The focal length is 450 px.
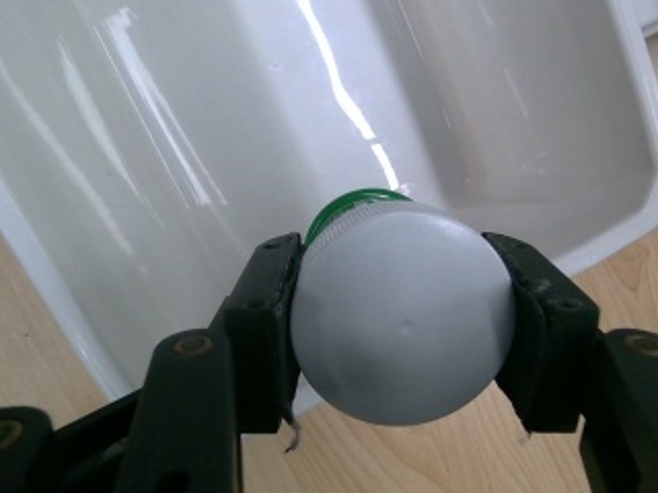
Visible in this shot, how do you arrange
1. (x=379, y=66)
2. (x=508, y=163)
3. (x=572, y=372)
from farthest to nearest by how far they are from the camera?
1. (x=379, y=66)
2. (x=508, y=163)
3. (x=572, y=372)

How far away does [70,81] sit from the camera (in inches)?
9.01

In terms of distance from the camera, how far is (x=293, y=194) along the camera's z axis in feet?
0.801

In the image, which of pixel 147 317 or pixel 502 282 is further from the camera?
pixel 147 317

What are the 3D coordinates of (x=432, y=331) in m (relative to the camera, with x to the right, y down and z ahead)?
(0.019, 0.016, 0.081)

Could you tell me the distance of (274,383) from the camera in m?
0.076

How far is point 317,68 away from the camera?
23.7 cm

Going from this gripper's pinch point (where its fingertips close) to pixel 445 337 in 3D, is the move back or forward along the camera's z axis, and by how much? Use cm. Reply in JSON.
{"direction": "back", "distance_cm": 3.0}

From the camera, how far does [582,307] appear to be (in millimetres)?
70

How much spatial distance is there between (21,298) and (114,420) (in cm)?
21.6

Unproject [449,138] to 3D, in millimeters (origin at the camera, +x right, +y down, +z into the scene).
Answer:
(68, -60, 246)

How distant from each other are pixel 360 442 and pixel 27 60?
27.1 cm

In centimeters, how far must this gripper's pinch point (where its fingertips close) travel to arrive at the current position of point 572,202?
9.2

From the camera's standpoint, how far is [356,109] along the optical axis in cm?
24.1

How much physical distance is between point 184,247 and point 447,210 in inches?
5.74

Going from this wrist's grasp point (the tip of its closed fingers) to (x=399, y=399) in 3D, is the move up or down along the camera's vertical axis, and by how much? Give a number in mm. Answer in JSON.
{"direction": "down", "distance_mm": 23}

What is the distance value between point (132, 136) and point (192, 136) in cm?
3.0

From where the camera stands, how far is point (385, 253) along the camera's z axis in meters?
0.082

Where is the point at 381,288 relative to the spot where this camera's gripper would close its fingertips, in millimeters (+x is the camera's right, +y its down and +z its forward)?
(-6, 1, -30)

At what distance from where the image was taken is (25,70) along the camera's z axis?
0.744 feet

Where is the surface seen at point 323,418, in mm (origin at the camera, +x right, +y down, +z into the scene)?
(-2, 101, 264)

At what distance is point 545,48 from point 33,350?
285 mm

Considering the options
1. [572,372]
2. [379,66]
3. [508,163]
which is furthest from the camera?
[379,66]

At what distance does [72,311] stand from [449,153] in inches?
7.69

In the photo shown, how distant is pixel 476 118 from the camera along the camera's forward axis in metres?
0.235

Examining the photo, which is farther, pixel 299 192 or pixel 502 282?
pixel 299 192

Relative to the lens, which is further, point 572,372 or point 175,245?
point 175,245
